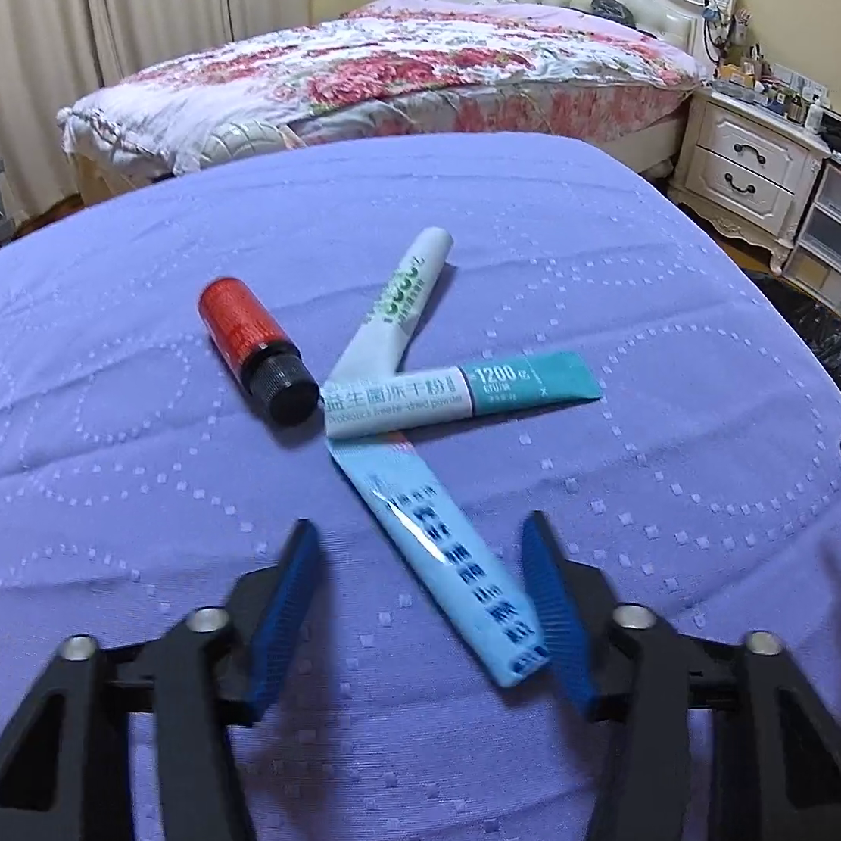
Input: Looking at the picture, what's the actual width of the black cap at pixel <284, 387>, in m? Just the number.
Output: 0.019
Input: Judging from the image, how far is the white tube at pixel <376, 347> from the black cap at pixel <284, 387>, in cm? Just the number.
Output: 3.9
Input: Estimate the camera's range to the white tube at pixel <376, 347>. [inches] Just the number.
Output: 6.5
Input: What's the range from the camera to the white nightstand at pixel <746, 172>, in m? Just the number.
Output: 1.167
